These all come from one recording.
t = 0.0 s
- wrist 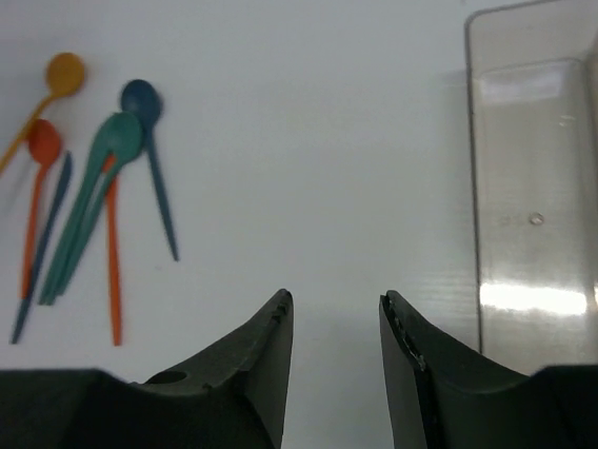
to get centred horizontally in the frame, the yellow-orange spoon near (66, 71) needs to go right.
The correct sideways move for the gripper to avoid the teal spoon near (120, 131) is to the right.
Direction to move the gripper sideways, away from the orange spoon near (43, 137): right.
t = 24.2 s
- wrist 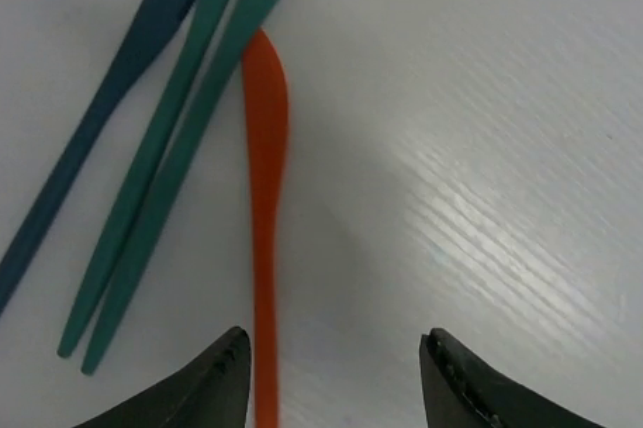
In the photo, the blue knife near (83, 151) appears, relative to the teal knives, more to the left.
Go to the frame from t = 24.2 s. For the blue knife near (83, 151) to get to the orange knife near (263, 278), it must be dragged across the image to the right.
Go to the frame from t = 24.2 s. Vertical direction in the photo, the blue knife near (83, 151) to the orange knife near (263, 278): down.
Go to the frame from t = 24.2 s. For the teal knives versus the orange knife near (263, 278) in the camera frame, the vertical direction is up.
